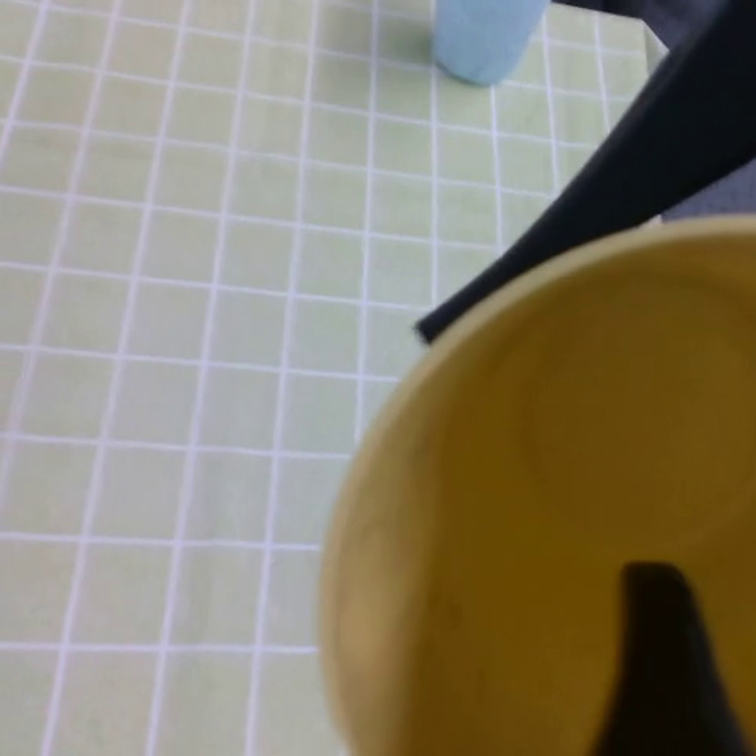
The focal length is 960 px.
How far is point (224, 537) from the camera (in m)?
0.47
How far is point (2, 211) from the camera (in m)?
0.55
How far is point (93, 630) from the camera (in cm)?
43.8
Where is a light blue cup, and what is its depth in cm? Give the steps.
Pixel: (479, 38)
Opposite edges: (433, 42), (526, 42)
Size in pixels = 526 - 433 = 93 px
Real size ≈ 6.8 cm
Distance = focal length × real size / size in pixels = 960 × 6.8 / 93 = 70.2 cm
